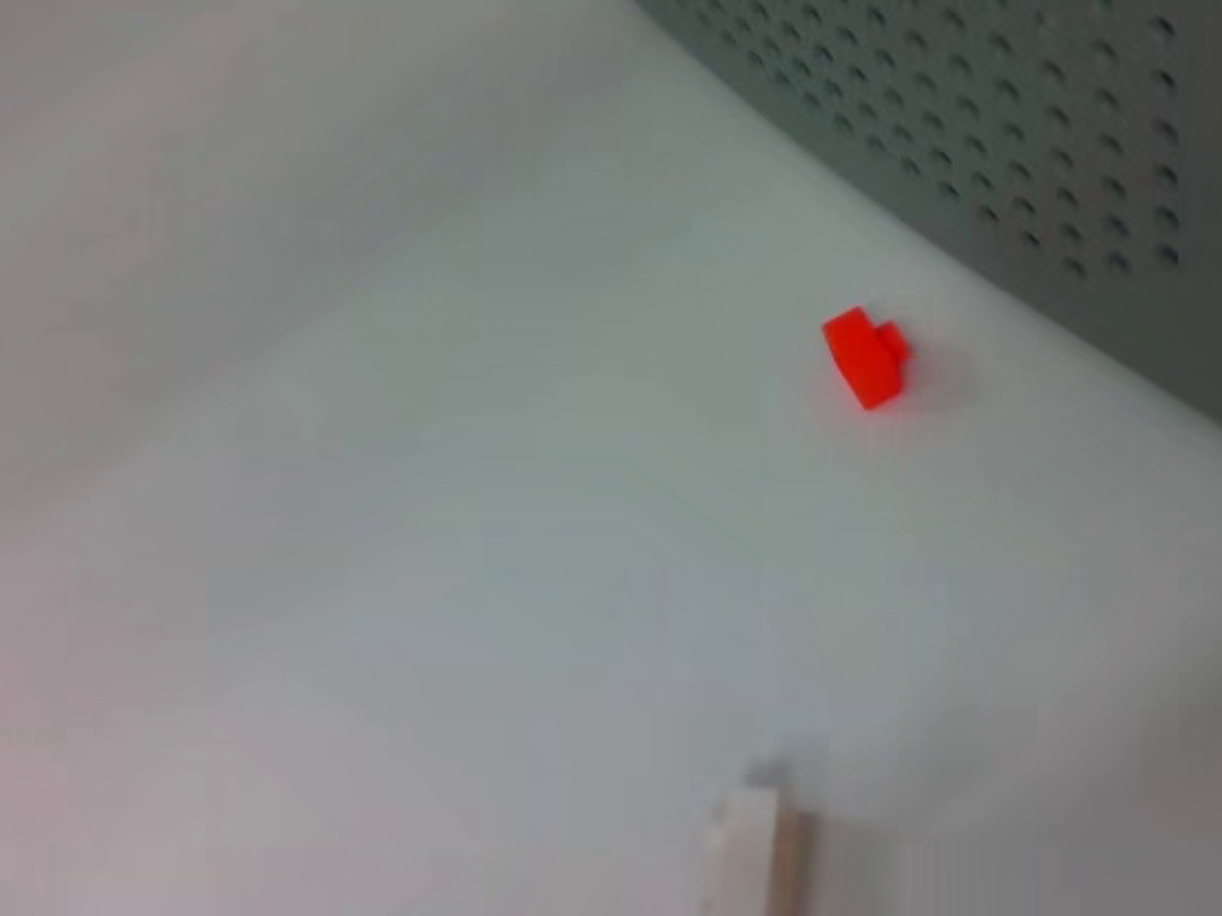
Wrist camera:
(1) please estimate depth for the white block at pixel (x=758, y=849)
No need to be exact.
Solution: The z-distance from the camera to the white block at pixel (x=758, y=849) is 24 centimeters.
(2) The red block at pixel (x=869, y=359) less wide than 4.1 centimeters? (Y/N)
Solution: Y
